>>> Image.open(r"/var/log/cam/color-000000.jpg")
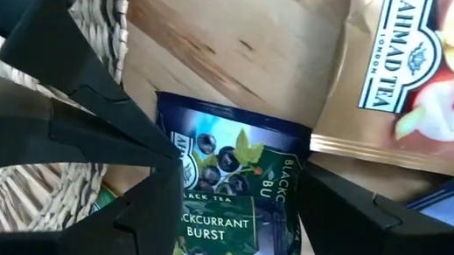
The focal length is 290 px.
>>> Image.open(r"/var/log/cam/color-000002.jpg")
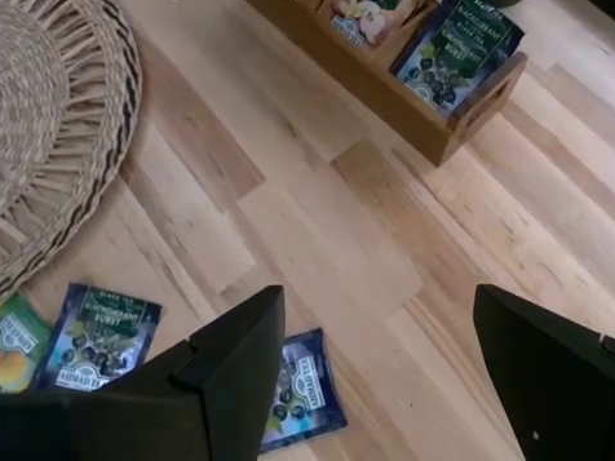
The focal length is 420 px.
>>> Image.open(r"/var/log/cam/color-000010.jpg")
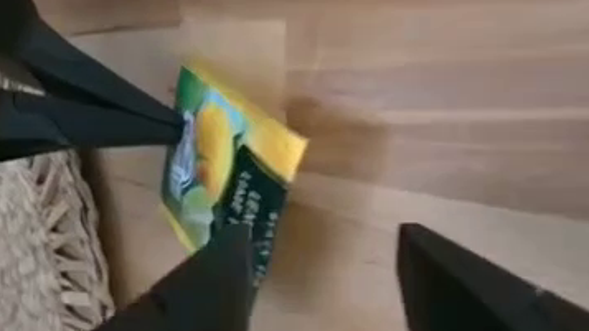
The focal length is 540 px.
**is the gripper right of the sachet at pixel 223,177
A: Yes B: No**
A

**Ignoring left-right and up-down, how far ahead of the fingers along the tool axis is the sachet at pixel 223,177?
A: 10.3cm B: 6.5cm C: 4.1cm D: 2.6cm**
B

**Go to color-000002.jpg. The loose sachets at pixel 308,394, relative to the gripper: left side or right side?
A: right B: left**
B

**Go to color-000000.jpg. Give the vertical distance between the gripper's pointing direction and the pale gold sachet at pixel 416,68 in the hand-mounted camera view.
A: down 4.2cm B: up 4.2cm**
B

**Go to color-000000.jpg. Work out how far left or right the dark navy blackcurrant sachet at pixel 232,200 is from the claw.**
Left 0.5cm

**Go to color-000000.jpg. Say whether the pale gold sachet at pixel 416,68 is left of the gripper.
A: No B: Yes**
A

